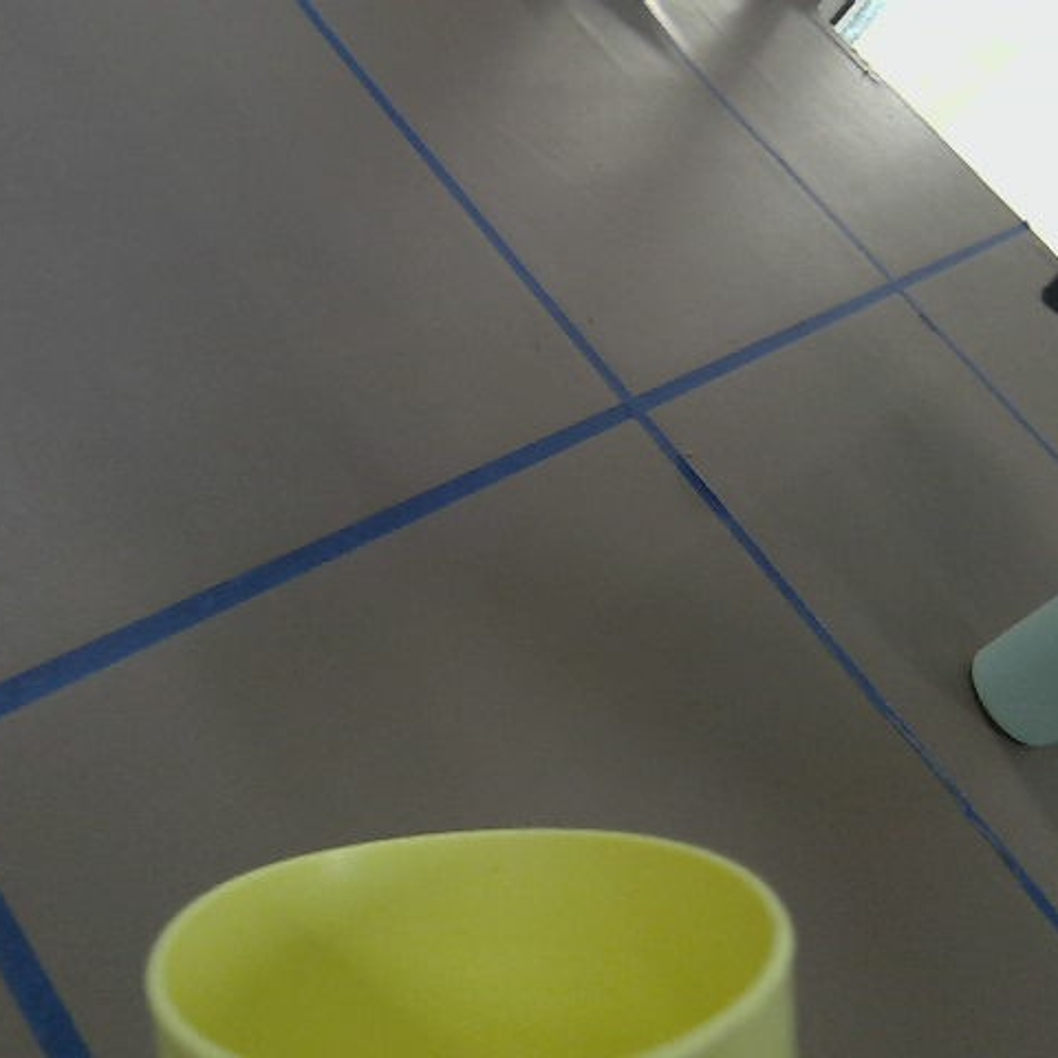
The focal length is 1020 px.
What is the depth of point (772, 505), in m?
0.56
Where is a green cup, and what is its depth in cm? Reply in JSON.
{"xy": [477, 942], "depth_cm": 17.1}
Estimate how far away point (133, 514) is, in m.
0.36
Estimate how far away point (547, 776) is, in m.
0.38
